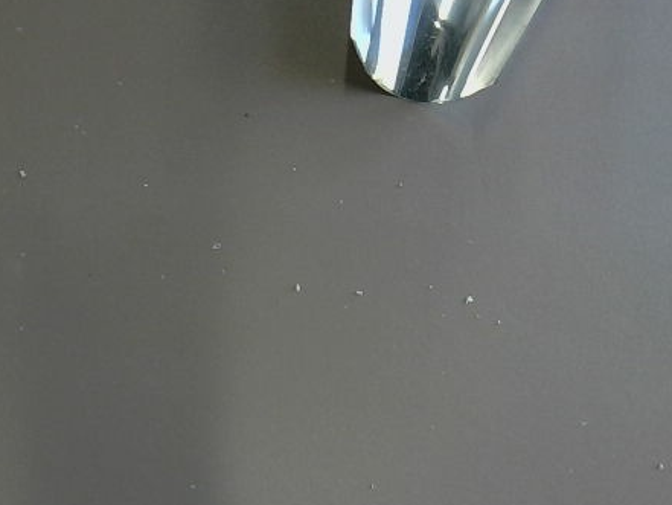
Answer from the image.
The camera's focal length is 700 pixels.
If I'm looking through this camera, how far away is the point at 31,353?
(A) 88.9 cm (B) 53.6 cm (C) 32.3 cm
(C) 32.3 cm
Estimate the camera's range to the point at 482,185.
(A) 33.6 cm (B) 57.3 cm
(A) 33.6 cm
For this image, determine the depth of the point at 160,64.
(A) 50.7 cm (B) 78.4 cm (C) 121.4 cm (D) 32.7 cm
(D) 32.7 cm
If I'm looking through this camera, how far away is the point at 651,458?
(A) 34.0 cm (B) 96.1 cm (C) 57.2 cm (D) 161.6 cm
(A) 34.0 cm
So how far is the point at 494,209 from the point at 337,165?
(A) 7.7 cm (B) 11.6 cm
(A) 7.7 cm
